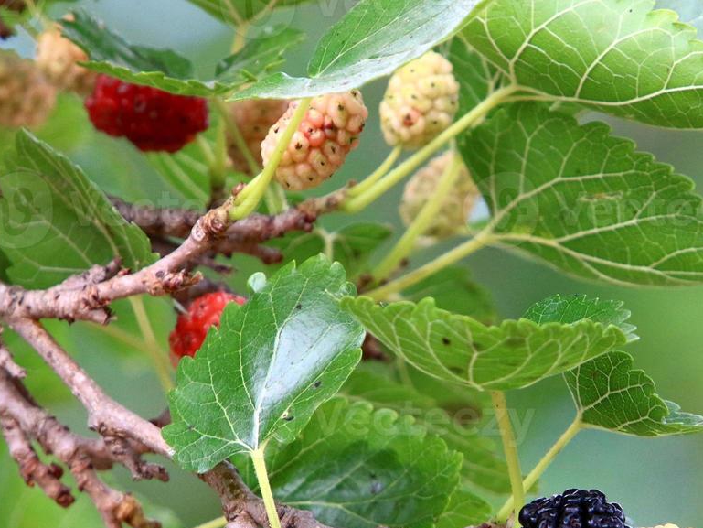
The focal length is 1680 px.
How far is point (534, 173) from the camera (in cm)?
29.2
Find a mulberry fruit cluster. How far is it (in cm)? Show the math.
Pixel: (145, 114)
Edge pixels: (83, 101), (207, 126)
Size in the image = √((207 - 83)² + (126 - 101)²) = 126 px
Real size ≈ 2.4 cm
Distance from the camera = focal length × real size / size in the image = 1680 × 2.4 / 126 = 32.0 cm
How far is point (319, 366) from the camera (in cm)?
25.1
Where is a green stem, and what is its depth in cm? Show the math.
Pixel: (424, 152)
Edge pixels: (341, 210), (516, 85)
Size in the image = √((516 - 341)² + (210 - 85)²) = 215 px
Real size ≈ 3.6 cm
Distance from the camera = focal length × real size / size in the image = 1680 × 3.6 / 215 = 28.1 cm
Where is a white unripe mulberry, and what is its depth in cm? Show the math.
Pixel: (317, 139)
Edge pixels: (275, 179), (361, 97)
Size in the image = √((361 - 275)² + (179 - 97)²) = 119 px
Real size ≈ 1.9 cm
Distance from the camera = focal length × real size / size in the image = 1680 × 1.9 / 119 = 26.8 cm
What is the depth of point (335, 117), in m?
0.262
